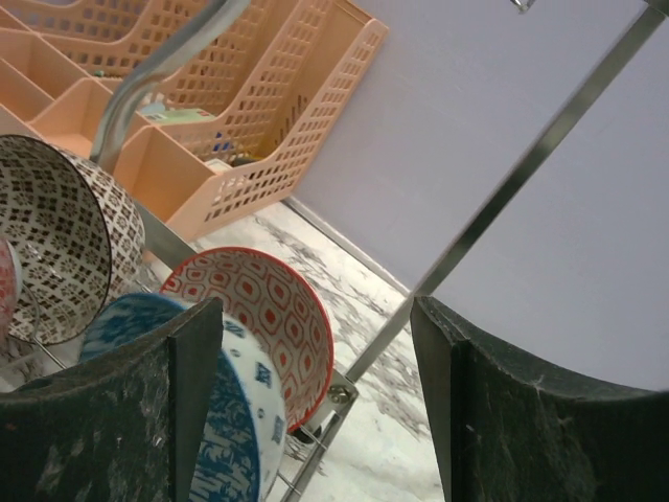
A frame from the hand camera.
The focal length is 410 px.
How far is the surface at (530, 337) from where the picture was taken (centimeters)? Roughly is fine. Depth: 60 centimeters.
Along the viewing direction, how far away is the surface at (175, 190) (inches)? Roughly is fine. Roughly 16 inches.
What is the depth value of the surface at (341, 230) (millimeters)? 648 millimeters, roughly.
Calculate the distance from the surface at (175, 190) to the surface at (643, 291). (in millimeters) roughly 590 millimeters
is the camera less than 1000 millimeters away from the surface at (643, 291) Yes
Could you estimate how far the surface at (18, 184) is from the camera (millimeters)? It's 242 millimeters away.
